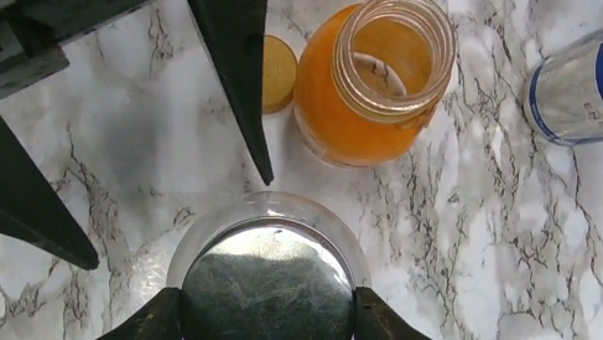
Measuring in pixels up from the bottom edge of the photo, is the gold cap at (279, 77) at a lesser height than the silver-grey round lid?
No.

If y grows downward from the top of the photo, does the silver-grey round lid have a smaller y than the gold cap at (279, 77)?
No.

